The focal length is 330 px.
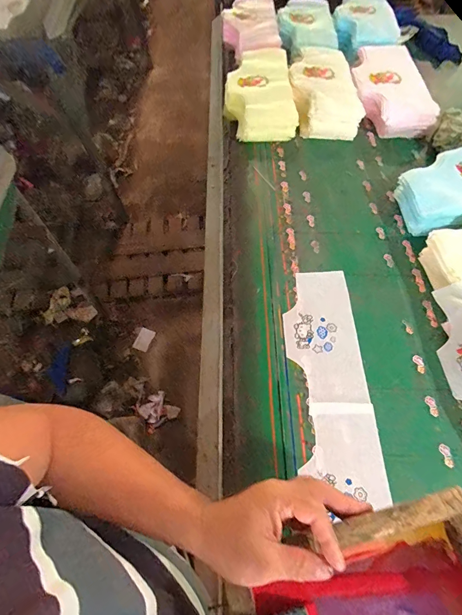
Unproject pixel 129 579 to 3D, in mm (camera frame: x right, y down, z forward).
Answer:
(-92, 246, 296)

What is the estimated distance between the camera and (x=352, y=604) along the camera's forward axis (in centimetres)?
33.1

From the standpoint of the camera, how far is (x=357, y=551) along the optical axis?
35.0 centimetres

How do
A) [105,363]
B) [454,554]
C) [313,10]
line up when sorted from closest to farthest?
[454,554] → [313,10] → [105,363]

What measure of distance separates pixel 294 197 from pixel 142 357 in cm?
104.7

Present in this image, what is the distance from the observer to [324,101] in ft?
2.714

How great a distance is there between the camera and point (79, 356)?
5.000 feet

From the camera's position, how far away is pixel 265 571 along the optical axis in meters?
0.297

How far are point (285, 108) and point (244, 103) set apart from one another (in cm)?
10.9

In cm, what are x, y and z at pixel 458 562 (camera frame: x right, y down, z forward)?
(22.5, 25.4, 32.5)

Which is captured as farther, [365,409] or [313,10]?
[313,10]

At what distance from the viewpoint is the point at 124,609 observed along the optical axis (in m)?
0.272

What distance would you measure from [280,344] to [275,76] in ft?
2.471

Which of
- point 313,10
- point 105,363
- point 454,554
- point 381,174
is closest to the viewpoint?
point 454,554

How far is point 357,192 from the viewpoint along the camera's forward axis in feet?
2.562

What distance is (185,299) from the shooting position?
160.9 cm

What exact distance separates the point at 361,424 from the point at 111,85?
2676 mm

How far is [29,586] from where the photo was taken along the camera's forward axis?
0.713 ft

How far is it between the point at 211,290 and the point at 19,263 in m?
1.096

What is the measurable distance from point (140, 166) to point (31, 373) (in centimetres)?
138.2

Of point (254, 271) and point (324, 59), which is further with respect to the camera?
point (324, 59)

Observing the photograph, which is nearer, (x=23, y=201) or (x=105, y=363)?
(x=23, y=201)

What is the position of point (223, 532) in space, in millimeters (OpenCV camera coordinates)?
(-8, 219, 318)
